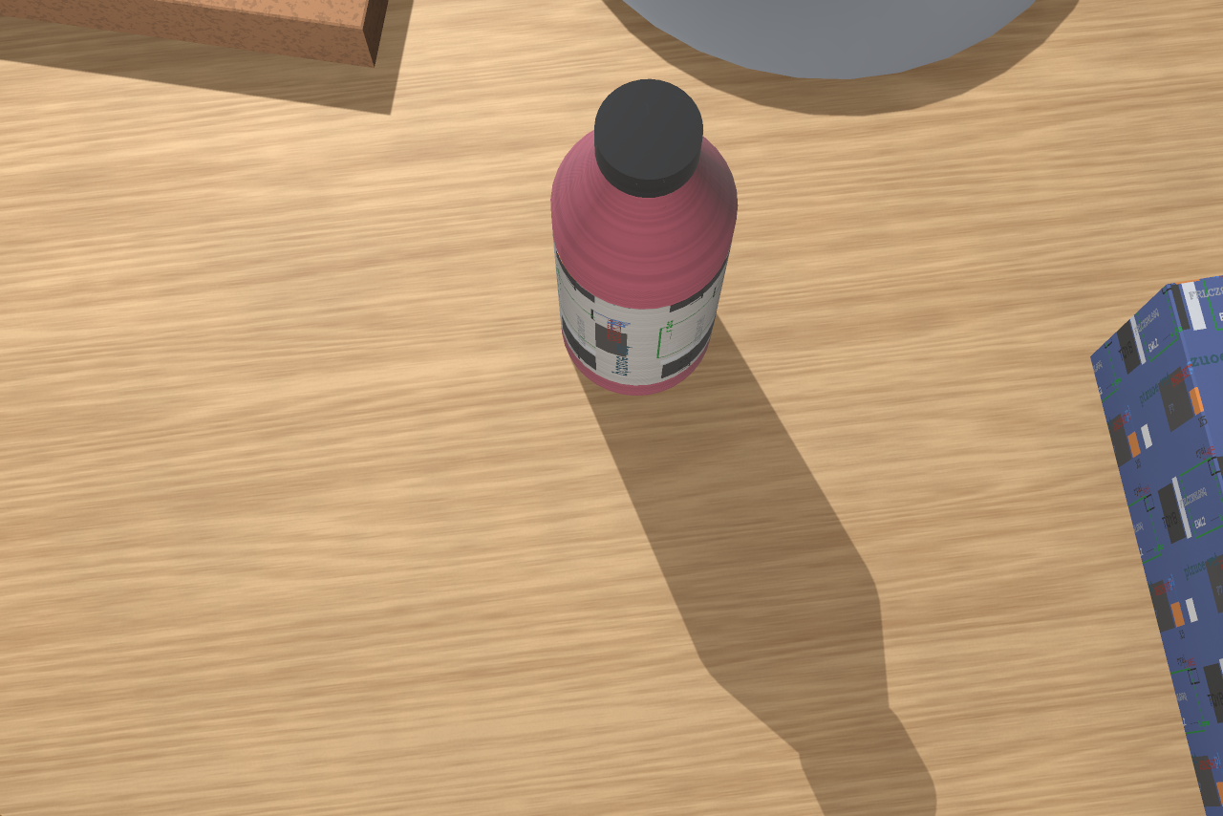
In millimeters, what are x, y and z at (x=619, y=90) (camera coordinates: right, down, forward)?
(2, -88, 433)

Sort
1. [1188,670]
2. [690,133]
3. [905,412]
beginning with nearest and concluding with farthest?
1. [690,133]
2. [1188,670]
3. [905,412]

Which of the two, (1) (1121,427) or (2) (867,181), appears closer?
(1) (1121,427)

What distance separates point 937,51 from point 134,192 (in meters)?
0.319

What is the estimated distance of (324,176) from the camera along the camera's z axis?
0.614m

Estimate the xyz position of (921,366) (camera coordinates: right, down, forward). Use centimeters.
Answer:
(11.8, -1.6, 59.6)

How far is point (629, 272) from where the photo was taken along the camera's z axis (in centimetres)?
46.9

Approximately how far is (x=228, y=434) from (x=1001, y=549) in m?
0.291

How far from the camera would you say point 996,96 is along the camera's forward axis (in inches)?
24.57

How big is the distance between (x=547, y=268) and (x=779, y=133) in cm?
10.7

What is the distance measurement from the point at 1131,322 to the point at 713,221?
175 mm

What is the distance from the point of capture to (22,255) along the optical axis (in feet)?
1.987

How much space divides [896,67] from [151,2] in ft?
0.946

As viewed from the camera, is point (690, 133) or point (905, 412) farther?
point (905, 412)

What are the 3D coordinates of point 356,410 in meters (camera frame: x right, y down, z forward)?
(-0.096, 0.001, 0.590)

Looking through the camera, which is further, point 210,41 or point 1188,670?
point 210,41

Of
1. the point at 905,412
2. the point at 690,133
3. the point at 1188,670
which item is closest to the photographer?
the point at 690,133

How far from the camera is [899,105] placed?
24.52 inches

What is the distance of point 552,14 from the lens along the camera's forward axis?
0.632 m

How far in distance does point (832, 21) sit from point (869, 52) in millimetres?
20

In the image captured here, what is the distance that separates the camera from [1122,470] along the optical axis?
22.89 inches

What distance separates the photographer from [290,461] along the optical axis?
0.585 m

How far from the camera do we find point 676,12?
618 millimetres
